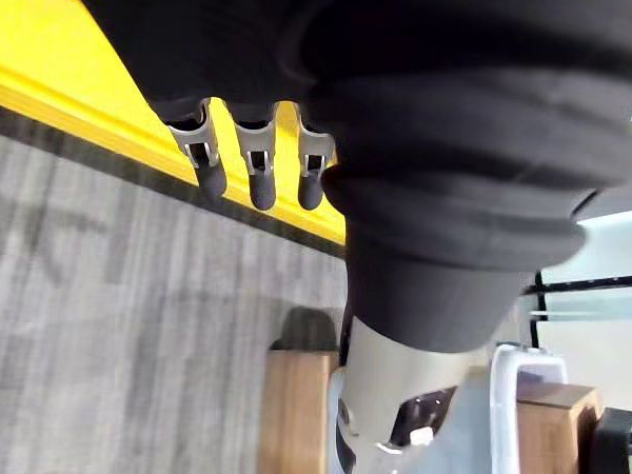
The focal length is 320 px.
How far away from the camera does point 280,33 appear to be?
0.058 meters

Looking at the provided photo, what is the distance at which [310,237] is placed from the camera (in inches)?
34.60

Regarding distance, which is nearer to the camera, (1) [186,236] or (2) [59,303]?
(2) [59,303]

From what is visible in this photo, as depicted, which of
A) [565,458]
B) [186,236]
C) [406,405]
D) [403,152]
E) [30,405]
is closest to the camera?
[403,152]

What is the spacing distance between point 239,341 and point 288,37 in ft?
2.234

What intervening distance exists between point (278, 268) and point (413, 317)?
28.52 inches

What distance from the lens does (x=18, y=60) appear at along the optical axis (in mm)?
326

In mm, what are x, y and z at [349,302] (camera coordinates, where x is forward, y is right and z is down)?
(83, 9, 18)

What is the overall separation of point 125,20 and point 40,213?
0.561 m

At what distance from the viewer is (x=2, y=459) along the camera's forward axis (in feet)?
1.317

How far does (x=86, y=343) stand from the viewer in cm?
49.3

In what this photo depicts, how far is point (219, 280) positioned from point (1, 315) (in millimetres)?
322

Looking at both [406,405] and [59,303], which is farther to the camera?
[59,303]

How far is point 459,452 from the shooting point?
399 mm

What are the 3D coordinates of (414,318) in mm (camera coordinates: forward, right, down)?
(67, 21, 18)

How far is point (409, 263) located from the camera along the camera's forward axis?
0.062 m

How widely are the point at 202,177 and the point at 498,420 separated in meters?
0.419

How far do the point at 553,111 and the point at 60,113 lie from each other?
1.555 feet

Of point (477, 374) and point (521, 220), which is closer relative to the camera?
point (521, 220)

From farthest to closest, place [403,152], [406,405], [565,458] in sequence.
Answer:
1. [565,458]
2. [406,405]
3. [403,152]

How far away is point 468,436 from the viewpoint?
1.298ft

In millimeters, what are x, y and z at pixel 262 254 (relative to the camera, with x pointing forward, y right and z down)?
(756, -129, 43)

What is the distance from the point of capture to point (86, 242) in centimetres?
51.7
